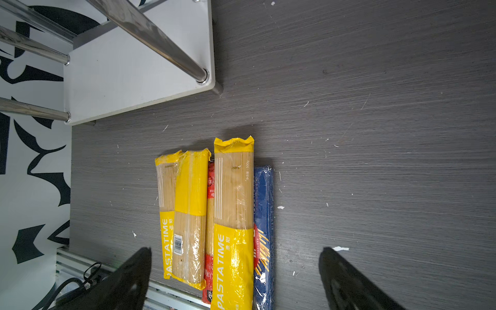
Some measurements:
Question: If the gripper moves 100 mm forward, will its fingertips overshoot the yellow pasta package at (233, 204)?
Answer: no

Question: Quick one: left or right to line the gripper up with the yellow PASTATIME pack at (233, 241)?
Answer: left

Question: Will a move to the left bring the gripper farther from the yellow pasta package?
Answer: no

